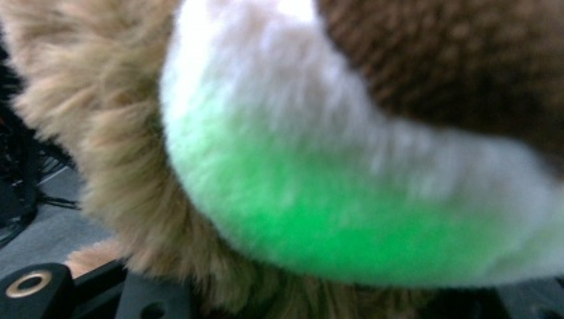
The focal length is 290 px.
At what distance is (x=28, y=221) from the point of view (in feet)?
4.640

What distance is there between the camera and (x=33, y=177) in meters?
1.526

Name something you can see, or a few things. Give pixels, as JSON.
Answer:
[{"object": "white muzzle", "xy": [346, 165]}]

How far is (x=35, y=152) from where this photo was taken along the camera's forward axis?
5.465 feet

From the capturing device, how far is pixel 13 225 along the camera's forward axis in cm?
137.1

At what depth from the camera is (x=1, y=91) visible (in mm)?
1321
